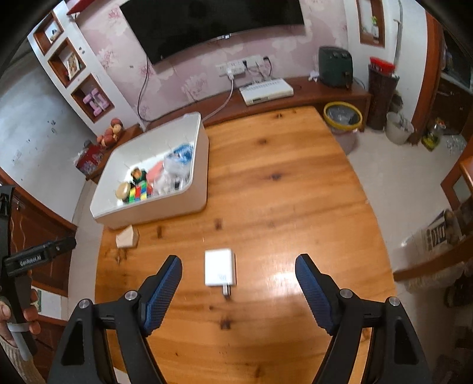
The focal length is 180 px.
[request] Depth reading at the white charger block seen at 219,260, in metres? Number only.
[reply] 0.263
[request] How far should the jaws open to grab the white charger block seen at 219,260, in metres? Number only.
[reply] 0.046
